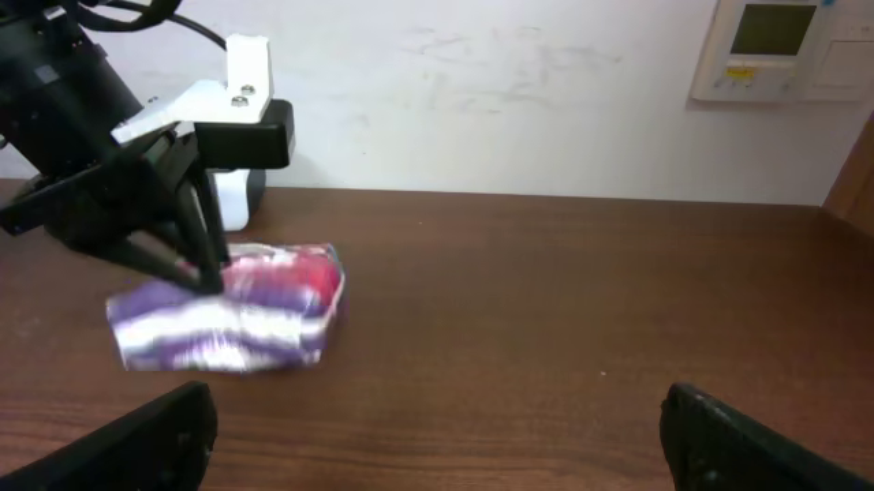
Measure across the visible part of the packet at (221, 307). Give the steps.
True size ≈ 14.7 cm
Endpoints: (107, 307), (337, 307)
Size in the image = 337 − 107 = 230 px
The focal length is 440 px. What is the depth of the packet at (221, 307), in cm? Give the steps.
Depth = focal length × true size ÷ size in the image = 440 × 14.7 ÷ 230 = 28.1 cm
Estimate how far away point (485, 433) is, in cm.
28.6
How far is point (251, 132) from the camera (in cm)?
22.8
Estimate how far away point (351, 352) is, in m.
0.346
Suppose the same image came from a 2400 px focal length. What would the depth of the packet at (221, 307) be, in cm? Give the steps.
Depth = focal length × true size ÷ size in the image = 2400 × 14.7 ÷ 230 = 153.4 cm
